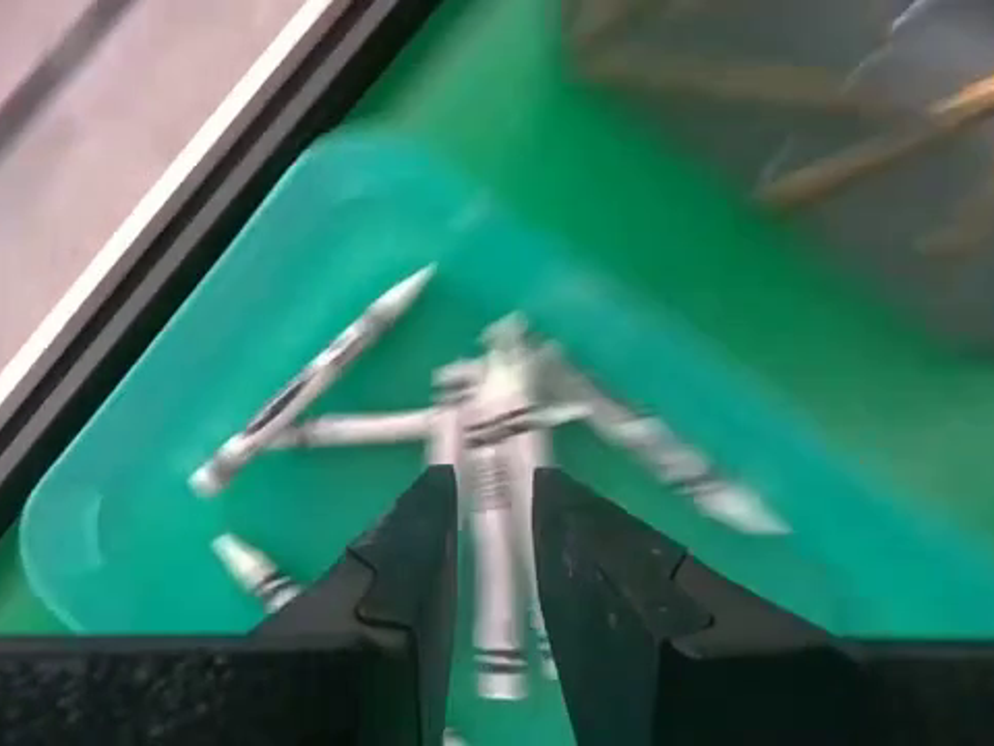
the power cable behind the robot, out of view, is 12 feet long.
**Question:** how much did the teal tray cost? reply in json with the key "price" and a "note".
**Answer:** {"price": null, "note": "can't tell the price from a photo"}

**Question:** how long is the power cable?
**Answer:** it's 12 feet long.

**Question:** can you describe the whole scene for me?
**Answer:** a blurry view looks down past two black gripper jaws at a teal tray with a handful of whitish crayons scattered and piled in it. the tray is on a green surface, with a dark and light edge and a pinkish area at the upper left. at the upper right there's a greyish, see-through-looking area with some tan, stick-like shapes.

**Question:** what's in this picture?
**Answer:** a dark two-jawed gripper is over a teal tray holding several pale crayons, with a green surface around it.

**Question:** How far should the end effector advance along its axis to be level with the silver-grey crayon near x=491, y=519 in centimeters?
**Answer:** roughly 6.1 centimetres

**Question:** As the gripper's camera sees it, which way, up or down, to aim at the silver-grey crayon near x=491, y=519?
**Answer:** down

